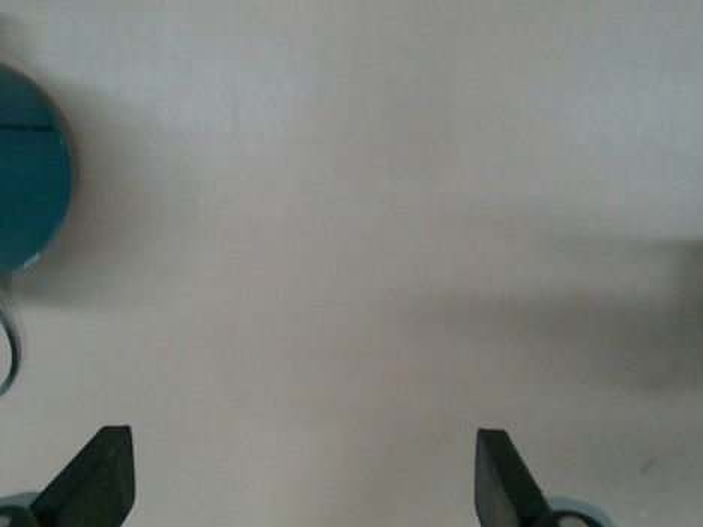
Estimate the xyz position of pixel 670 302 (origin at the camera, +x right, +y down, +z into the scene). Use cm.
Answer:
(33.7, 4.1, 61.9)

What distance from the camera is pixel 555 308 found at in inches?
24.52

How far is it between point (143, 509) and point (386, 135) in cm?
51.0

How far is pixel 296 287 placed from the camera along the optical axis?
2.047 ft

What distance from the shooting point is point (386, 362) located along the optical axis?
0.638 metres

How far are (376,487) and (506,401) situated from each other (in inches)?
6.97

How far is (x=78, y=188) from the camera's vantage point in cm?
60.7

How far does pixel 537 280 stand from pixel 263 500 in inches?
15.59

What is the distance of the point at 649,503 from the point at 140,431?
58.2cm

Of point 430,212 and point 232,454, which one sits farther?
point 232,454

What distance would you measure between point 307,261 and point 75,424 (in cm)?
32.8

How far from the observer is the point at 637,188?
597 mm

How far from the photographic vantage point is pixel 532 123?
58.7 centimetres

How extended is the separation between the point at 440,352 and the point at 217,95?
1.176 feet

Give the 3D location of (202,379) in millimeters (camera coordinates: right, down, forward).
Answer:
(-166, 128, 646)

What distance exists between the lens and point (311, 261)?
0.618 m

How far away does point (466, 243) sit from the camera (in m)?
0.611

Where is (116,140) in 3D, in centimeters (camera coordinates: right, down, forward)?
(-24.5, -12.8, 59.6)

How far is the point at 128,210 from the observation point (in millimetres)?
611

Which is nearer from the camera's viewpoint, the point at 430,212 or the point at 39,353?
the point at 430,212

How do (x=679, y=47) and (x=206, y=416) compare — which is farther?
(x=206, y=416)
